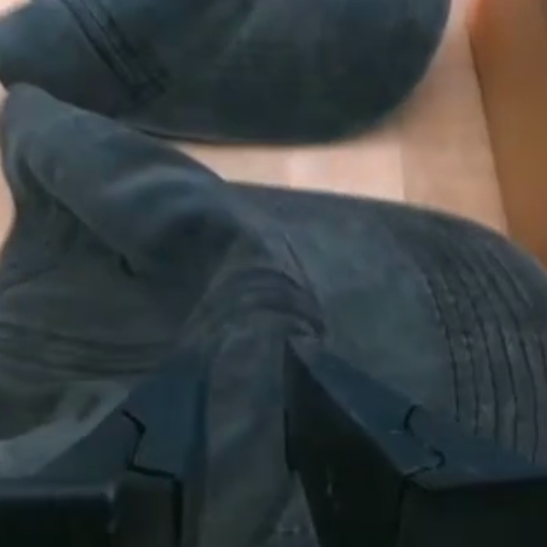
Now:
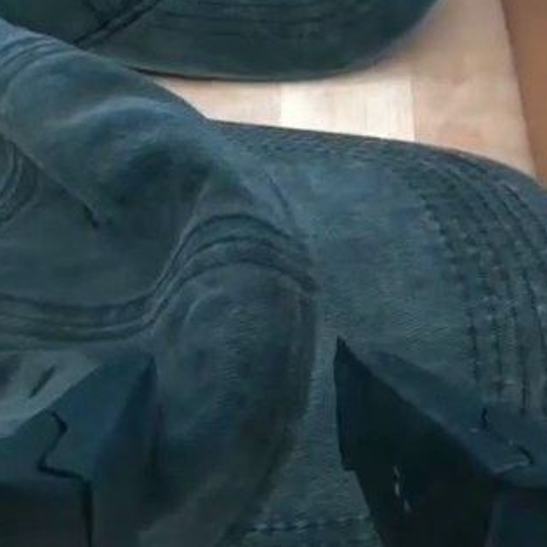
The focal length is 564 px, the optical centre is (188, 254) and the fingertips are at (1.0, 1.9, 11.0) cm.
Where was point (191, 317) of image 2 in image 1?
[224, 353]
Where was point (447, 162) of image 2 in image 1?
[433, 223]
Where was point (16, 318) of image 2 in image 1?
[63, 354]
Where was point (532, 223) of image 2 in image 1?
[503, 276]
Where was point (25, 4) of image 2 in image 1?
[68, 80]
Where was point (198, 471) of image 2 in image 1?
[227, 478]
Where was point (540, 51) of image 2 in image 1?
[510, 126]
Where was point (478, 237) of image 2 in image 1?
[458, 288]
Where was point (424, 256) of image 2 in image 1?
[414, 304]
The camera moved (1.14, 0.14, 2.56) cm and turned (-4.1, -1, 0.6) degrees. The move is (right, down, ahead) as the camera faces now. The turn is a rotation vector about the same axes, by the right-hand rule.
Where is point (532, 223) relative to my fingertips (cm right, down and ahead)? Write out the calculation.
Same point in image 1: (503, 276)
Lens distortion: small
Without the rotation = (503, 276) rotated by (4.1, 1, -0.6) degrees = (516, 232)
Disparity in x = 516 - 532 = -16 px
Pixels from centre = 516 - 188 = 328 px
Depth = (focal length * move right - pixels from centre * move ahead) / disparity = (564 * 1.14 - 328 * 2.56) / (-16) = (642.96 - 839.68) / (-16) = -196.72 / (-16) = 12.3 cm
Right of the camera = (x - centre x) * depth / focal length = (532 - 188) * 12.3 / 564 = 7.5 cm
Down from the camera = (y - centre y) * depth / focal length = (223 - 254) * 12.3 / 564 = -0.7 cm
Offset = (right, down, depth) - fingertips = (7.5, -0.7, 12.3) - (1.0, 1.9, 11.0) = (6.5, -2.6, 1.3) cm
Would closing now pinch that exact spot? no
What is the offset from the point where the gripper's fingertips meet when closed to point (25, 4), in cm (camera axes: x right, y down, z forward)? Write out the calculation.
Same point in image 1: (68, 80)
Lens distortion: small
Without the rotation = (68, 80) rotated by (4.1, 1, -0.6) degrees = (73, 37)
Disparity in x = 73 - 25 = 48 px
Pixels from centre = 73 - 188 = -115 px
Depth = (focal length * move right - pixels from centre * move ahead) / disparity = (564 * 1.14 - (-115) * 2.56) / 48 = (642.96 - (-294.4)) / 48 = 937.36 / 48 = 19.5 cm
Right of the camera = (x - centre x) * depth / focal length = (25 - 188) * 19.5 / 564 = -5.6 cm
Down from the camera = (y - centre y) * depth / focal length = (4 - 254) * 19.5 / 564 = -8.6 cm
Offset = (right, down, depth) - fingertips = (-5.6, -8.6, 19.5) - (1.0, 1.9, 11.0) = (-6.6, -10.5, 8.5) cm
Would closing now pinch that exact spot? no
